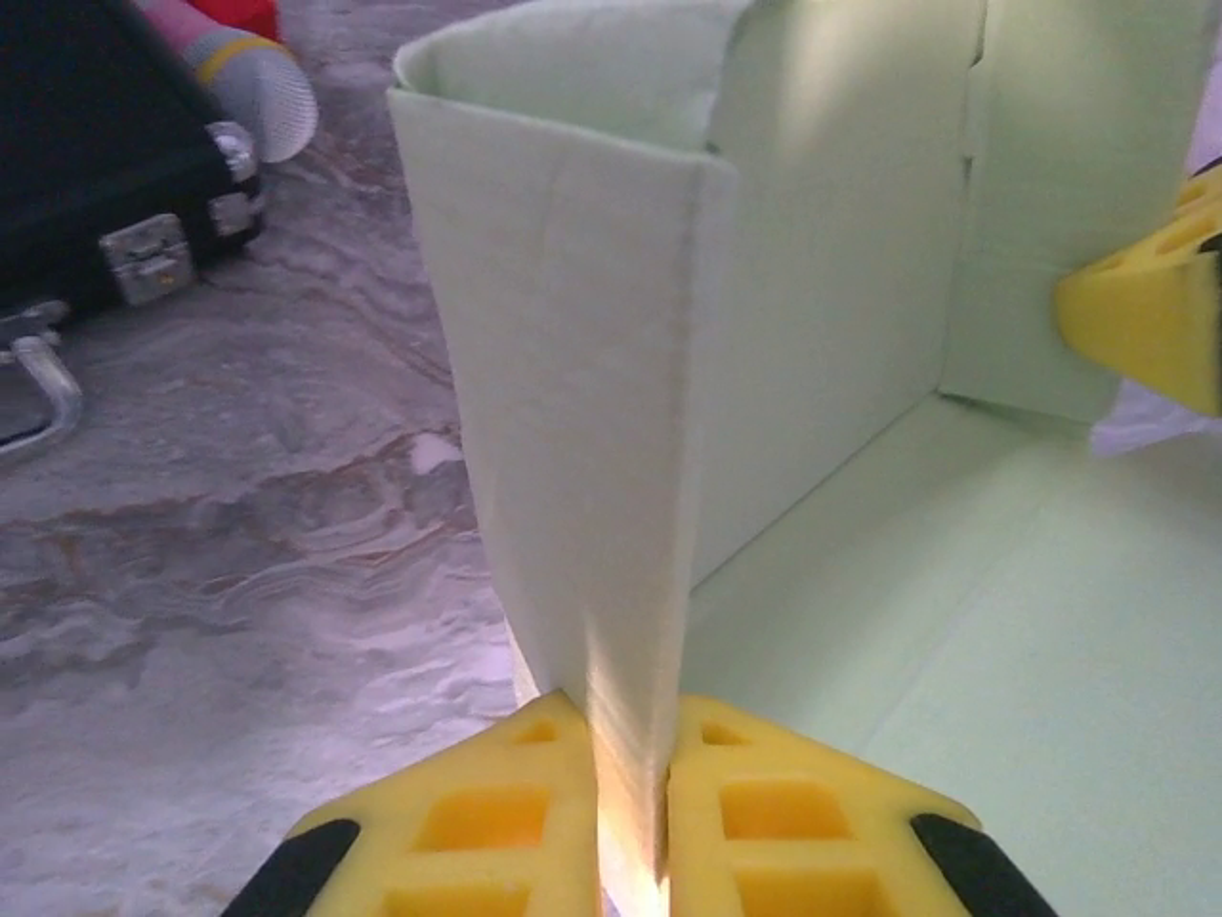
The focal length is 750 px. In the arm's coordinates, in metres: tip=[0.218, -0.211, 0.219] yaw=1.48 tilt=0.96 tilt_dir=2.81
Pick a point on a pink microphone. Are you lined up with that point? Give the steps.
Pink microphone: at (252, 75)
Where the gripper would land, going straight down: (450, 806)
Offset right in the picture ≈ -0.117 m
Offset up in the picture ≈ 0.273 m
Picture right, in the arm's axes = (cos(yaw), sin(yaw)) = (cos(1.48), sin(1.48)) = (0.091, 0.996)
Picture up, in the arm's axes = (-sin(yaw), cos(yaw)) = (-0.996, 0.091)
Move = offset right × picture right + offset up × picture up = -0.117 × (0.091, 0.996) + 0.273 × (-0.996, 0.091) = (-0.283, -0.092) m
Target = tip + move = (0.218, -0.211) + (-0.283, -0.092) = (-0.065, -0.303) m
Length of the move = √((-0.283)² + (-0.092)²) = 0.298 m
Lined up (within 0.02 m)? 0.298 ≥ 0.02, so no
